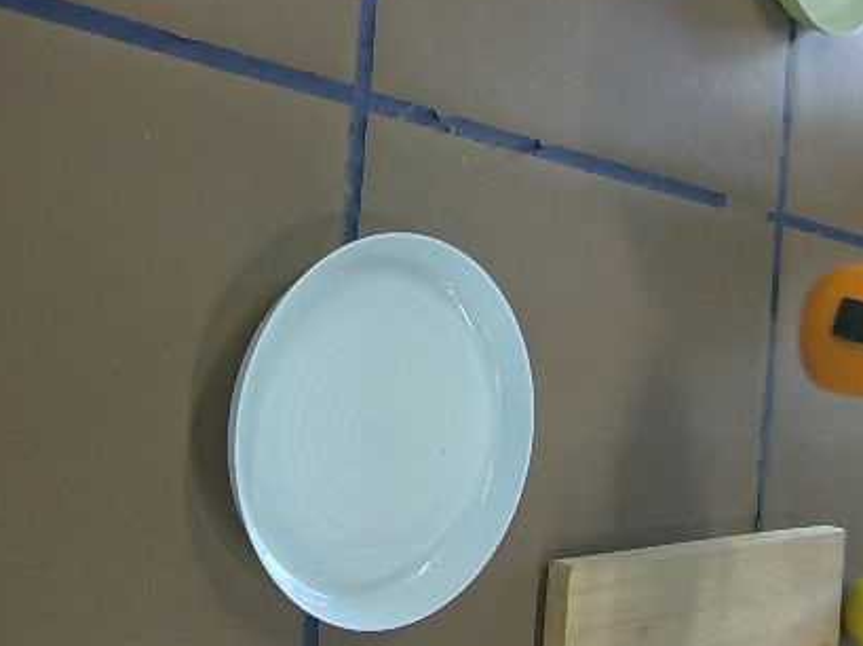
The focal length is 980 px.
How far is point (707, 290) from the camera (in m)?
0.659
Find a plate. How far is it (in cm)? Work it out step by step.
Position in the image: (382, 412)
Opposite edges: (381, 235), (381, 628)
Size in the image = 628 − 235 = 393 px
Real size ≈ 18.5 cm
Distance = focal length × real size / size in the image = 980 × 18.5 / 393 = 46.1 cm
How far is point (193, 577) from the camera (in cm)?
41.6
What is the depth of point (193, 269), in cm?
41.5
